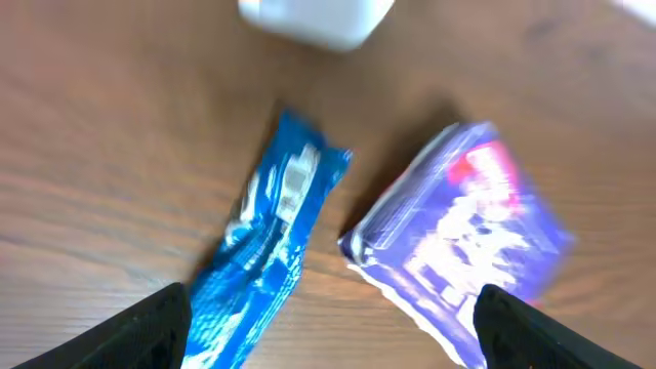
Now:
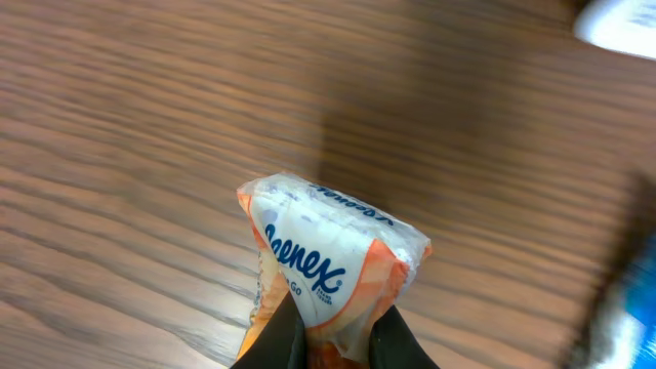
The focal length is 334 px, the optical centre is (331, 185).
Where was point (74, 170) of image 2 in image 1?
out of view
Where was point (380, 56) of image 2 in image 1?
[113, 23]
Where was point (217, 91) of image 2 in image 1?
out of view
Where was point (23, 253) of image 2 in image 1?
out of view
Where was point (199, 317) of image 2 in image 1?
out of view
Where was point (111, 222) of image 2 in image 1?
out of view
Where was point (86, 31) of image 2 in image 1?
out of view
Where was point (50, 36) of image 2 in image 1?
out of view
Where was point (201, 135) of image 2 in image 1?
out of view
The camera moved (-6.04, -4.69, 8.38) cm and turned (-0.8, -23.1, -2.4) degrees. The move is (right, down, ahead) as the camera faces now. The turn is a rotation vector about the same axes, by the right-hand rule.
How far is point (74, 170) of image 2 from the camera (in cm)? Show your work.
Same point in image 1: out of view, so can't triangulate
Depth by eye ≈ 14.9 cm
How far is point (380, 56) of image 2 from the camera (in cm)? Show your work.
Same point in image 1: (113, 23)
Lens distortion: small
With the camera's turn undone = (113, 23) rotated by (0.8, 23.1, 2.4) degrees = (277, 36)
Disparity in x = 277 − 380 = -103 px
Pixels from centre = 277 − 331 = -54 px
Depth = (focal length × move right − pixels from centre × move ahead) / disparity = (334 × (-6.04) − (-54) × 8.38) / (-103) = (-2017.36 − (-452.52)) / (-103) = -1564.84 / (-103) = 15.2 cm
